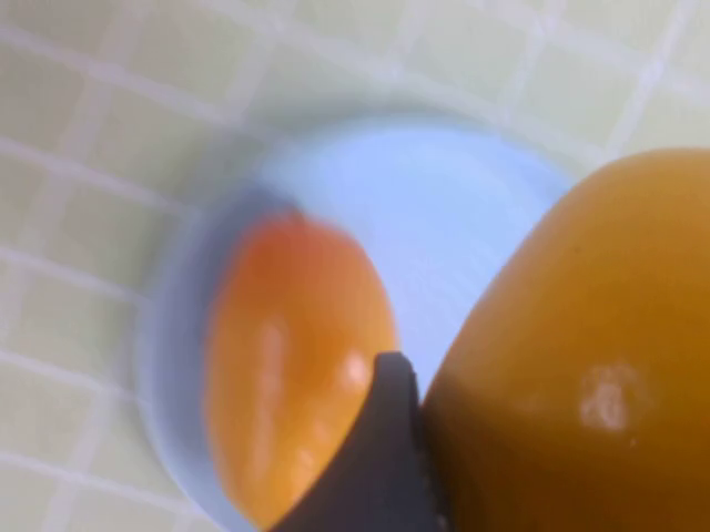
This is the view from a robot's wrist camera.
How much farther into the scene does the surface at 119,287 lie than the surface at 291,440?
1.7 inches.
The surface at 344,380 closer than the surface at 95,280? Reply YES or NO.
YES.
Could you estimate how far the surface at 161,499 is from the camera?
10.3 inches.
